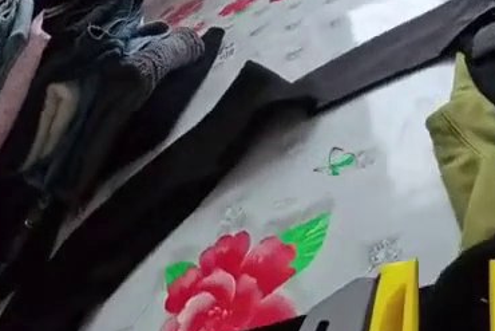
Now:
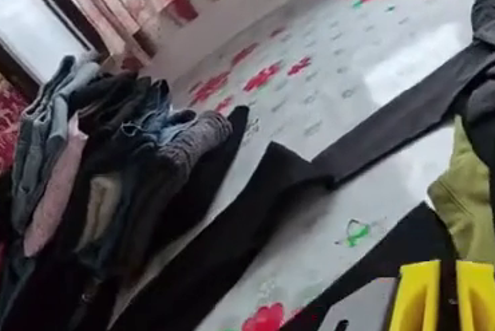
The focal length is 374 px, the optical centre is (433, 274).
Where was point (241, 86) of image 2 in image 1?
[217, 10]
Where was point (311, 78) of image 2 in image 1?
[295, 6]
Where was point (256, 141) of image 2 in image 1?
[229, 64]
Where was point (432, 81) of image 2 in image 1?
[433, 16]
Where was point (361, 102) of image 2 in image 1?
[347, 34]
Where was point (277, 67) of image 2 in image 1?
out of view
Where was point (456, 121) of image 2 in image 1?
[458, 58]
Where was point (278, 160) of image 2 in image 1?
[256, 78]
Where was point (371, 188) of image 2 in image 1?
[358, 116]
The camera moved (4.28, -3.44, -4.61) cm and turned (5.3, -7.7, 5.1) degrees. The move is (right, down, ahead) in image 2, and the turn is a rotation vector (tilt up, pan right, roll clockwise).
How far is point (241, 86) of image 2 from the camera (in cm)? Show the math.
In image 1: (217, 10)
Lens distortion: too large to triangulate
Estimated depth ≈ 115.2 cm
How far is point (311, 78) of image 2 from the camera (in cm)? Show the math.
In image 1: (295, 6)
Lens distortion: too large to triangulate
Estimated depth ≈ 93.4 cm
